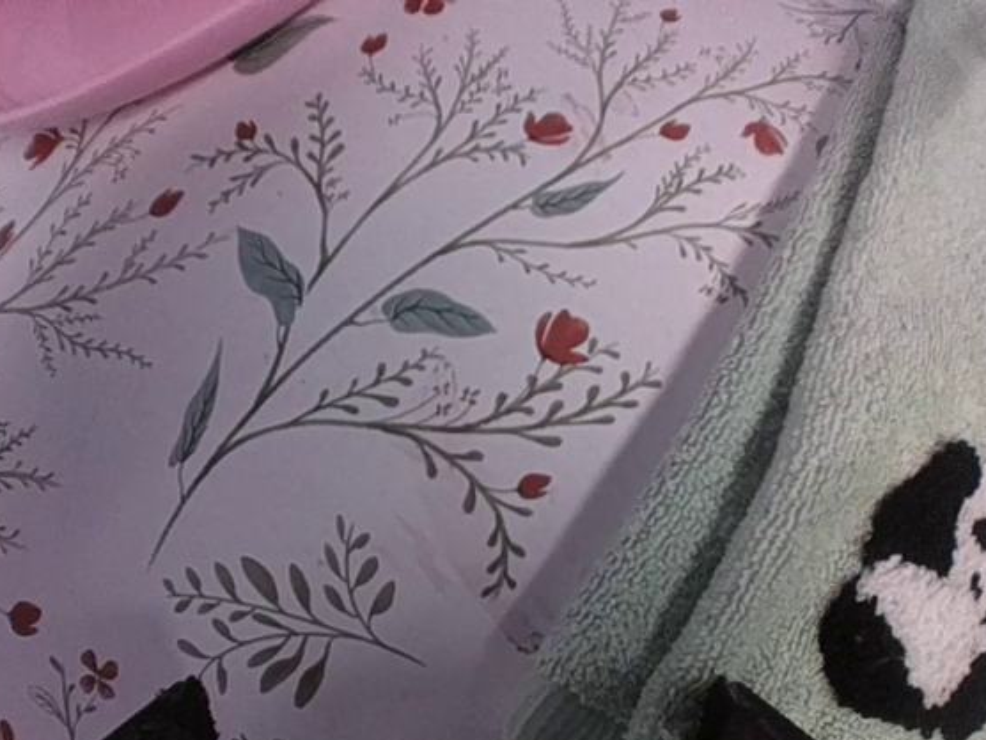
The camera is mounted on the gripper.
> Which is the farther of the thick lip @ <226, 31> and the black-and-white panda motif @ <924, 634> from the gripper's fingertips?
the thick lip
> Answer right or left: where is the green towel @ <821, 551> relative to the thick lip @ <226, 31> in the photo?
right
> On the screen, to get to the thick lip @ <226, 31>, which vertical direction does the green towel @ <821, 551> need to take?
up
